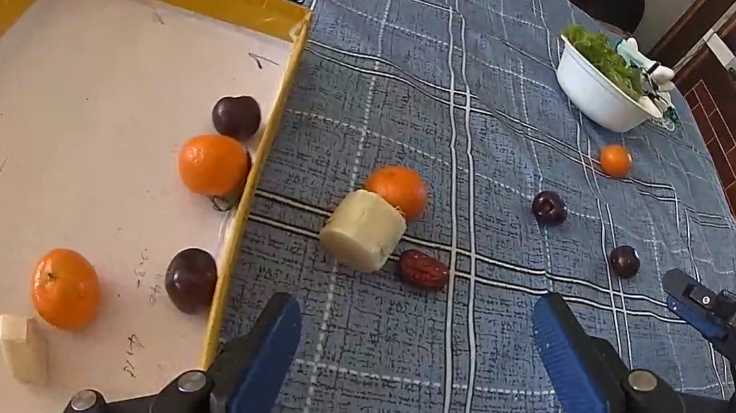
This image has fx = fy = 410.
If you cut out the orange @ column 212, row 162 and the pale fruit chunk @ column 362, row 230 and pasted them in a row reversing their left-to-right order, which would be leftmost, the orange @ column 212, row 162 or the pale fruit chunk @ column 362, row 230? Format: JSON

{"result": "the pale fruit chunk"}

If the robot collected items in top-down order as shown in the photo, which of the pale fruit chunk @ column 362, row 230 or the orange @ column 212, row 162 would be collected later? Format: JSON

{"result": "the pale fruit chunk"}

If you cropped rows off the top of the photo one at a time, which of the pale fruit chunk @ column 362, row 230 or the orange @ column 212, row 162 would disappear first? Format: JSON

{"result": "the orange"}

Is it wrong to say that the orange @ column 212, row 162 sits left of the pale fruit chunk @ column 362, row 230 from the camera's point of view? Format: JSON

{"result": "no"}

